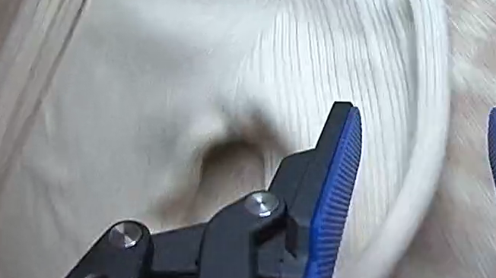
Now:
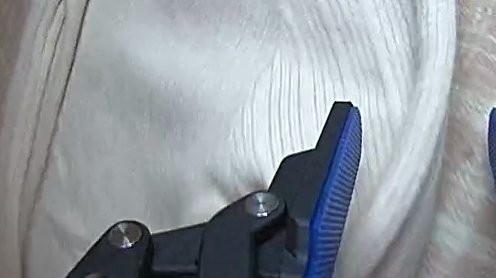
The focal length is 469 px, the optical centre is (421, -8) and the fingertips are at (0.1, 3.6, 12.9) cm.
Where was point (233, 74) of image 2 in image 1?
[233, 26]
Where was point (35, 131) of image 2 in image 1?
[25, 87]
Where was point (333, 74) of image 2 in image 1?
[325, 29]
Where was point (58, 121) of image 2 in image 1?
[52, 77]
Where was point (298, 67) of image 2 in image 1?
[297, 23]
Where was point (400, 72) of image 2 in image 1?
[380, 28]
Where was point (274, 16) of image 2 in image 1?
out of view
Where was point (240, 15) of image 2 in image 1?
out of view
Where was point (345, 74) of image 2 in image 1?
[334, 28]
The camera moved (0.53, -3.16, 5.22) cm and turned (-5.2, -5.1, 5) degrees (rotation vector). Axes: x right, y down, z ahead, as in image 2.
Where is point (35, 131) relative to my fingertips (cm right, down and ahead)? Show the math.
Match in image 1: (25, 87)
Lens distortion: too large to triangulate
Depth ≈ 21.1 cm
Right of the camera ≈ -24.5 cm
Down from the camera ≈ 8.8 cm
From the fingertips = (right, down, depth) - fingertips = (-24.5, 8.8, 21.1) - (0.1, 3.6, 12.9) = (-24.6, 5.2, 8.2) cm
Between the fingers? no
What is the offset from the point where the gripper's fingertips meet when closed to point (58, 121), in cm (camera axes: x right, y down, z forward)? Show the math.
Match in image 1: (52, 77)
Lens distortion: too large to triangulate
Depth ≈ 21.5 cm
Right of the camera ≈ -22.3 cm
Down from the camera ≈ 8.0 cm
From the fingertips = (right, down, depth) - fingertips = (-22.3, 8.0, 21.5) - (0.1, 3.6, 12.9) = (-22.4, 4.4, 8.6) cm
Between the fingers? no
